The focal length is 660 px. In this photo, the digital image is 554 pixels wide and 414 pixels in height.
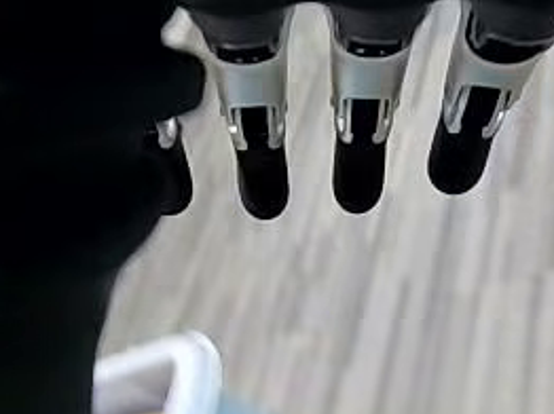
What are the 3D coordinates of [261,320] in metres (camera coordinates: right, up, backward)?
(-0.031, -0.219, -1.280)

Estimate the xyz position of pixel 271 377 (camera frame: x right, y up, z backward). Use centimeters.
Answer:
(-1.0, -29.9, -114.8)

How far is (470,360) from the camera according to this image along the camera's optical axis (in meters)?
0.832

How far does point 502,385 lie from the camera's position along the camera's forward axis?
77.2 cm

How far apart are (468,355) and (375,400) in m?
0.161

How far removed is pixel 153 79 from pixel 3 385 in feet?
0.099

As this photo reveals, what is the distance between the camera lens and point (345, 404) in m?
0.964

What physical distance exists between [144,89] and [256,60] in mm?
90

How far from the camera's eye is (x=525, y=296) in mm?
826

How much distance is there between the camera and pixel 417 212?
3.599 feet

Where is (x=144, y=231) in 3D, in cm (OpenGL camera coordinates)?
(-1.3, -0.3, -6.6)

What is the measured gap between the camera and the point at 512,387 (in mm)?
759

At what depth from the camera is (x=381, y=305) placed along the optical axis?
3.381ft

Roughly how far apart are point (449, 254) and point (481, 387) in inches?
9.44

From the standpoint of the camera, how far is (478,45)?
0.421 feet

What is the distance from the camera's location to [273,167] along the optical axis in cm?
18.5
